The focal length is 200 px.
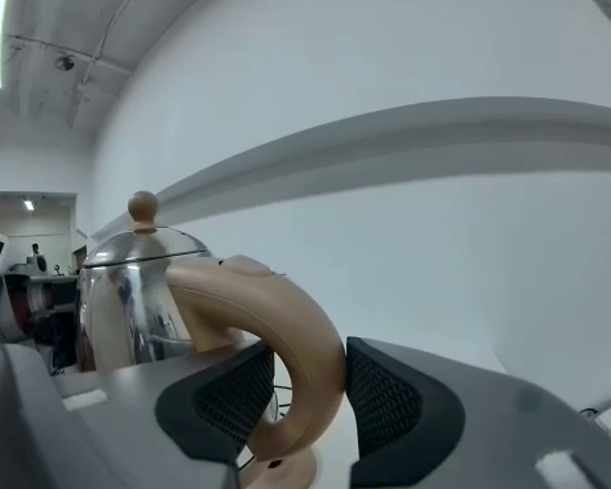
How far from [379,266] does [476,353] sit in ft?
1.306

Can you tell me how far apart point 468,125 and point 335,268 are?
0.555 meters

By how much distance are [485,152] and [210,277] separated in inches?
24.88

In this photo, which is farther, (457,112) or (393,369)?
(457,112)

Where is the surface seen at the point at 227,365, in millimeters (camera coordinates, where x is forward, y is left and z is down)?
(67, 30, 46)

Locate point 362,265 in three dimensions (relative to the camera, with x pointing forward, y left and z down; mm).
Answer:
(566, -168, 62)

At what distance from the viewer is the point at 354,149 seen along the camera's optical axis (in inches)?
21.03

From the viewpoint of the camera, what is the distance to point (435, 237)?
0.464 meters

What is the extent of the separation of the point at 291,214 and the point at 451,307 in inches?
22.08

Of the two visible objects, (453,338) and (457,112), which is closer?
(457,112)

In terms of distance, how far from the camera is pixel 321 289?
2.095 feet

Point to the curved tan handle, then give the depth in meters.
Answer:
(304, 343), 0.082 meters

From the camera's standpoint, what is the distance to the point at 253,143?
517 mm

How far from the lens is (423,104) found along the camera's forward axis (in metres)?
0.328

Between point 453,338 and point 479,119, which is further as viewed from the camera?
point 453,338

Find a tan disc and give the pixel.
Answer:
(273, 480)

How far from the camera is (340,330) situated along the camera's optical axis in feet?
2.039

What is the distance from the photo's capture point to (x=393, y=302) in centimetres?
53.4

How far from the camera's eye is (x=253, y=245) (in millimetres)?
750
